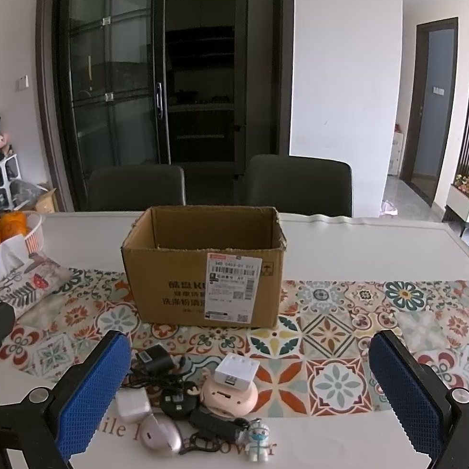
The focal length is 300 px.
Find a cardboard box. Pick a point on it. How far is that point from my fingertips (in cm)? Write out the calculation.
Where the fingertips would meet: pixel (251, 330), depth ≈ 12.9 cm
Cardboard box: pixel (193, 262), depth ≈ 40.3 cm
Ahead = object depth − fingertip depth = 40.3 − 12.9 = 27.4 cm
Right of the fingertips ≈ -7.9 cm
Down from the fingertips ≈ -1.9 cm
Distance = √(ahead² + right² + down²) = √(27.4² + (-7.9)² + (-1.9)²) = 28.6 cm
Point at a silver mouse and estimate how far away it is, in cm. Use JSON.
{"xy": [159, 432], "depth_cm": 29.0}
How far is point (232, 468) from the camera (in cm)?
28.1
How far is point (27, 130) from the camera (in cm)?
146.1
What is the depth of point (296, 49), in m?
1.24
